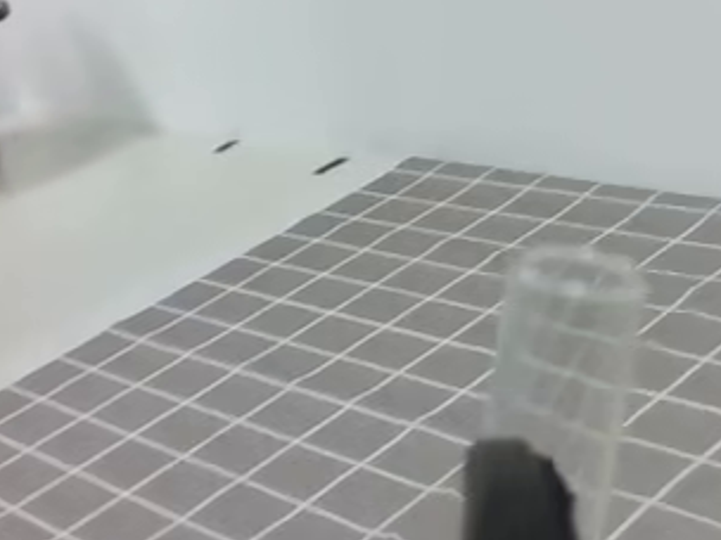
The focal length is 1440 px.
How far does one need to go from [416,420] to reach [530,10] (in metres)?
0.35

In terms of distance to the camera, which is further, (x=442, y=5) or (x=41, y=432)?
(x=442, y=5)

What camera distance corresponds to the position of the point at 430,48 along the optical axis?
1.05 m

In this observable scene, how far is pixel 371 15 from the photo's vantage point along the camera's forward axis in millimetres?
1078

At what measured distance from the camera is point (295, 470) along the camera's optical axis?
71.3cm

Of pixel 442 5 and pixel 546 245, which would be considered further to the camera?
pixel 442 5

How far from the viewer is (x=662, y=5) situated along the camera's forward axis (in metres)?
0.89

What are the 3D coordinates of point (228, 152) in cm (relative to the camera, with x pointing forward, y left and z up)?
(122.9, 11.3, 10.1)

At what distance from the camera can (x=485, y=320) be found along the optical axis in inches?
32.53

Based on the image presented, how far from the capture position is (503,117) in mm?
1025

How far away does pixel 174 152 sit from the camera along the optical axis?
126.3cm

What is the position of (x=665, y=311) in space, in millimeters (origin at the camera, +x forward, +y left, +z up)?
(792, -165, -22)

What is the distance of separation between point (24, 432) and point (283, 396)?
0.15m

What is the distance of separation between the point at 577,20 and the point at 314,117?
0.992ft

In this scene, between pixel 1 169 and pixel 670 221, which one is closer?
pixel 670 221

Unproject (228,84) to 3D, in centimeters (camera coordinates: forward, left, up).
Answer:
(124.7, 11.5, 16.2)

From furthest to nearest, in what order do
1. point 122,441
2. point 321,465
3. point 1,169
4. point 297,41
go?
point 1,169 → point 297,41 → point 122,441 → point 321,465

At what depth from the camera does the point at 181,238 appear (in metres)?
1.06

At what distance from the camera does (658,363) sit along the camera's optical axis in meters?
0.74

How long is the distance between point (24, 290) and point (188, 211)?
0.487 ft

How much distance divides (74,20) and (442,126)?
478mm

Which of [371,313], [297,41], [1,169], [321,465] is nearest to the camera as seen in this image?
[321,465]

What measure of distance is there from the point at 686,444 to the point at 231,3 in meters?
0.66
